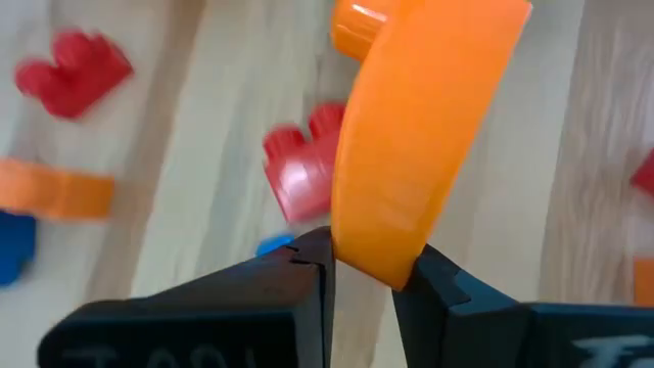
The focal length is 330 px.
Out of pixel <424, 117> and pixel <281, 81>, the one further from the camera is pixel <281, 81>.
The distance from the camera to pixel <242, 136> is 245 millimeters.
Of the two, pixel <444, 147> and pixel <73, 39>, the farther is pixel <73, 39>.
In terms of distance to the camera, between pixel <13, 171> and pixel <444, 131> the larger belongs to pixel <13, 171>.
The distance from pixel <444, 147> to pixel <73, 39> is 274 millimeters.
